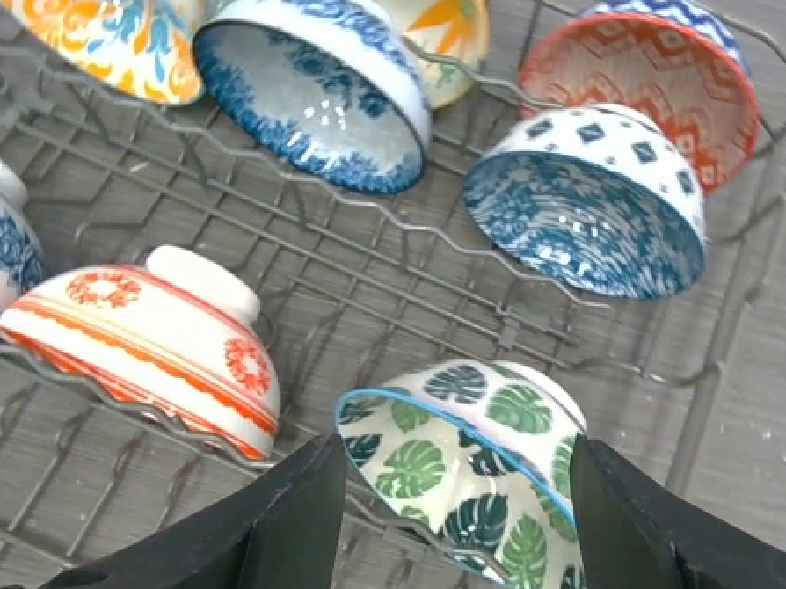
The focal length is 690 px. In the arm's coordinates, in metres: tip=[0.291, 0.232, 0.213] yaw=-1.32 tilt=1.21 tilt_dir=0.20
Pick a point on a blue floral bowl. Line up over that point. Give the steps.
Blue floral bowl: at (308, 67)
Where the gripper would land: (416, 529)
Gap right in the image ≈ -0.062 m
Gap up in the image ≈ 0.233 m
Image right, in the arm's axes = (cos(yaw), sin(yaw)) = (cos(-1.32), sin(-1.32)) = (0.248, -0.969)
Image up, in the arm's axes = (-sin(yaw), cos(yaw)) = (0.969, 0.248)
Move = gap right * image right + gap up * image up = -0.062 * (0.248, -0.969) + 0.233 * (0.969, 0.248) = (0.210, 0.118) m
New position = tip + move = (0.291, 0.232) + (0.210, 0.118) = (0.501, 0.350) m
Distance to move = sqrt(0.210^2 + 0.118^2) = 0.241 m
Lined up before moving (within 0.02 m)? 0.241 >= 0.02, so no
